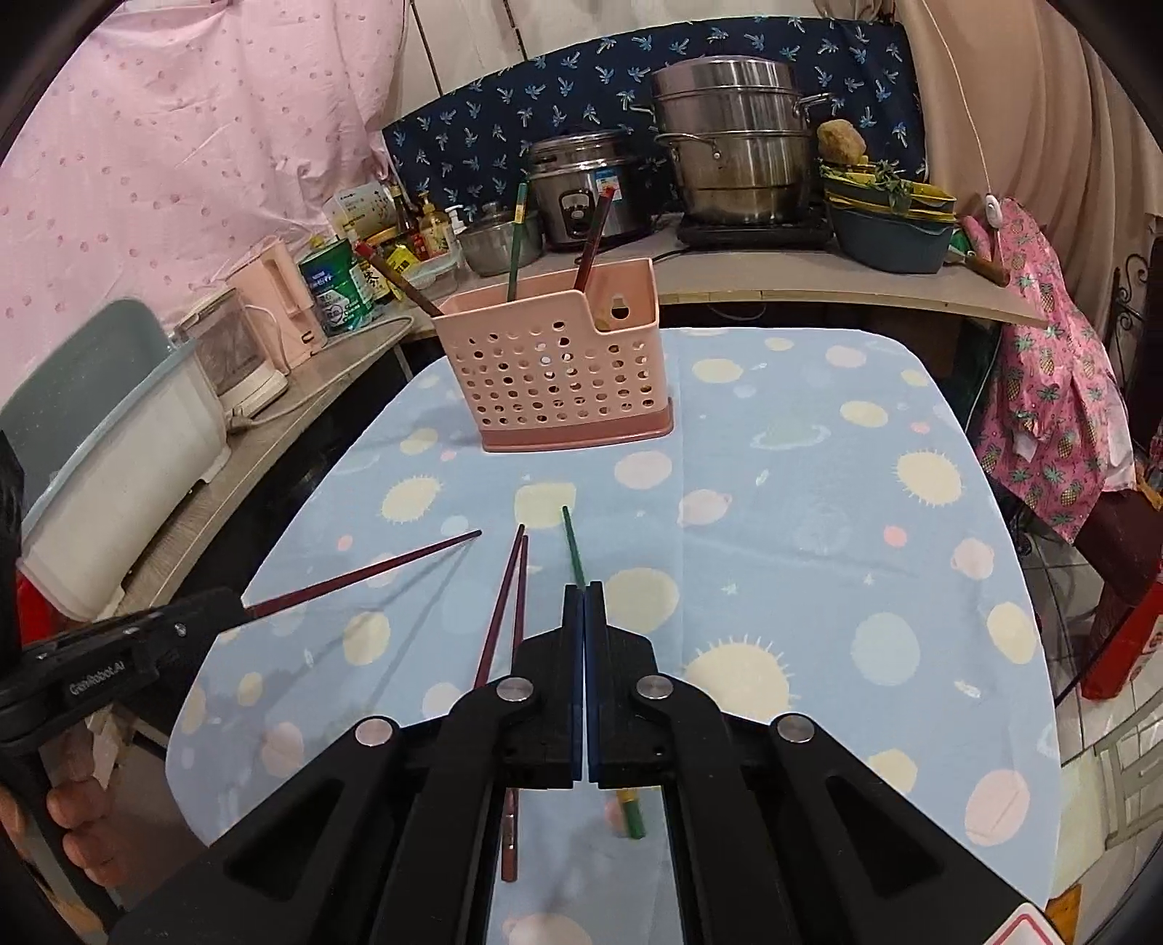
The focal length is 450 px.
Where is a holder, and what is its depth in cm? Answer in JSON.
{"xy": [560, 364], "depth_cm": 35.8}
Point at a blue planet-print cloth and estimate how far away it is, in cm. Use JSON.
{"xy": [800, 509], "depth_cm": 29.9}
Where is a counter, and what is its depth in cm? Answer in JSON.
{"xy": [800, 284], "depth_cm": 52.9}
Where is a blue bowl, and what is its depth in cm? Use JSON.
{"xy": [891, 237], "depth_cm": 47.8}
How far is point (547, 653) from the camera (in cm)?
9.4
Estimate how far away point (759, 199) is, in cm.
61.2
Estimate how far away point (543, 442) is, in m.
0.418
